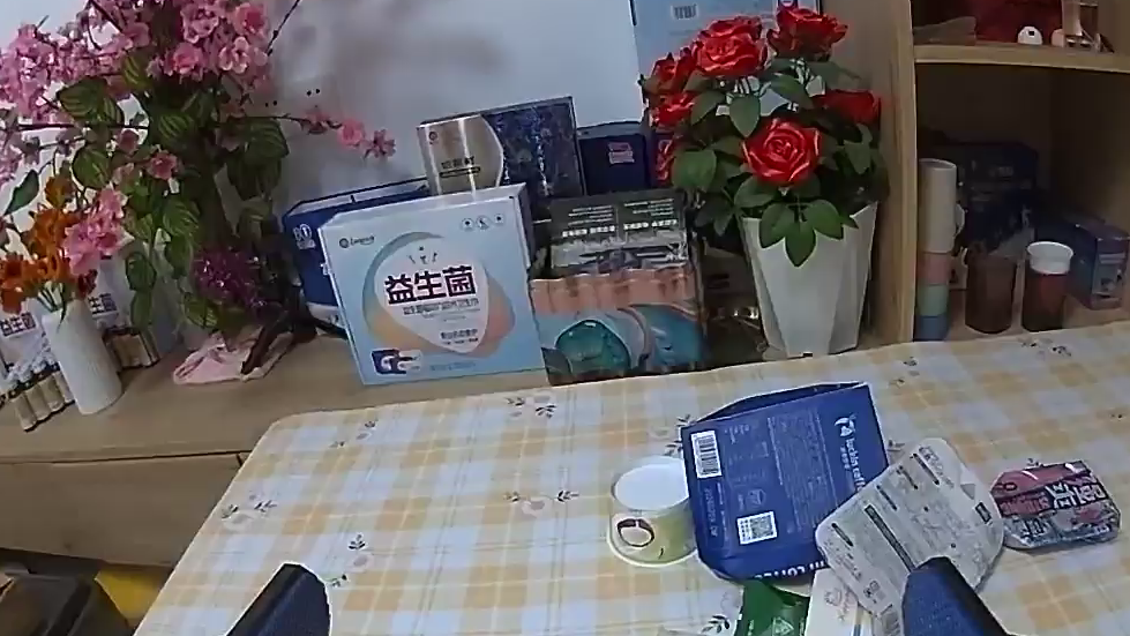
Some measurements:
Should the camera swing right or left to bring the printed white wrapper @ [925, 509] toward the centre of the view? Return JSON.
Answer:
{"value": "right"}
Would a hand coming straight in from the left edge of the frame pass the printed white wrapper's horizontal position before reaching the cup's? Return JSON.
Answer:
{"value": "no"}
